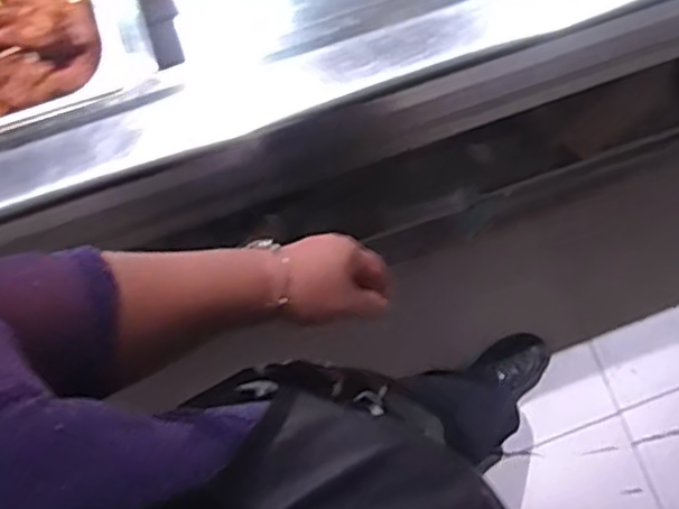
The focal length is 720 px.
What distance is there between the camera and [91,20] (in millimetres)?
728

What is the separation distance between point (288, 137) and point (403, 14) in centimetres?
16.4

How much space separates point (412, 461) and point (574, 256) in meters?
1.111

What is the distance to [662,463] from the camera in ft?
4.233

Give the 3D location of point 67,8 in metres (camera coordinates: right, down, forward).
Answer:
(-0.262, -0.245, 0.732)

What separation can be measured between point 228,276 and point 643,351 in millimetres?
1053

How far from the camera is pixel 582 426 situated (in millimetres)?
1310

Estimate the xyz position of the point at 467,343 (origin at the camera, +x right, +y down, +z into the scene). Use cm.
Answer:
(23.7, 15.8, 129.2)

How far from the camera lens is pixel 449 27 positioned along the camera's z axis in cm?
65.1

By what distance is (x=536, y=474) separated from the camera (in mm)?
1305

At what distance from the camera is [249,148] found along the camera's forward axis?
687 millimetres

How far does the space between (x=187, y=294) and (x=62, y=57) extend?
0.368 meters

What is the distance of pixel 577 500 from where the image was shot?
1.292 m

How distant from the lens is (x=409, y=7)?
2.231ft

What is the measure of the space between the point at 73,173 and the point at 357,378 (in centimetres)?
32.2

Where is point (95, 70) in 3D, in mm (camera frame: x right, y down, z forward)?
(-221, -173, 690)

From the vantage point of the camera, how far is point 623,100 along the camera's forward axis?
1.111 m
